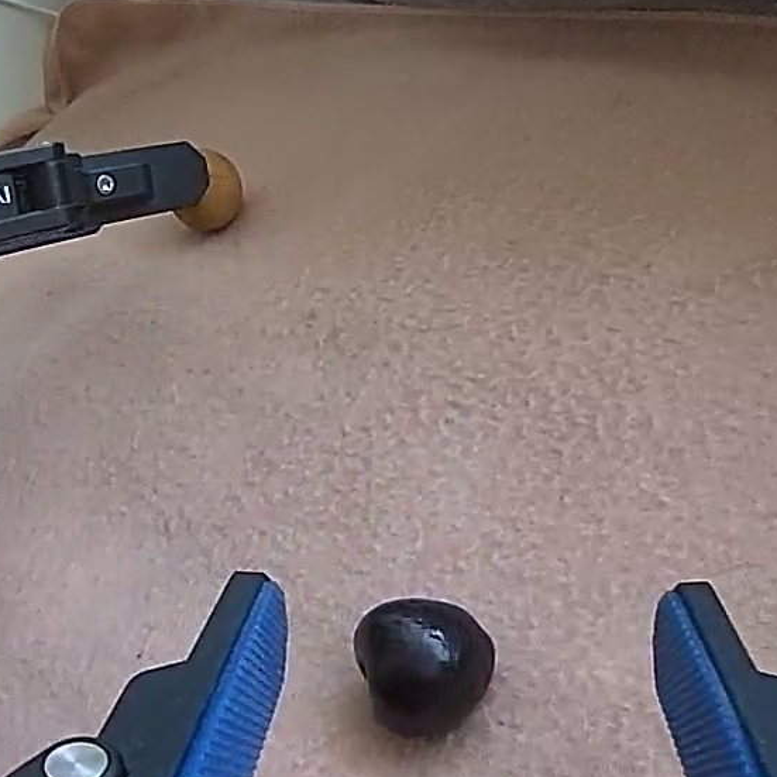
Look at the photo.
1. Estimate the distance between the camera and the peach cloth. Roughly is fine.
About 21 centimetres.
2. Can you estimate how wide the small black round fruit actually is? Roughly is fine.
About 2 centimetres.
